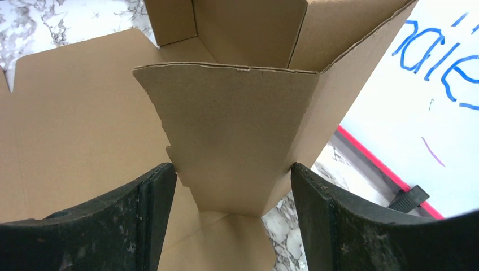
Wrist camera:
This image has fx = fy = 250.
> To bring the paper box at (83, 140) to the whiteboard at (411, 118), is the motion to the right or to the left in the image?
right
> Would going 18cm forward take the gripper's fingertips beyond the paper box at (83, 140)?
yes
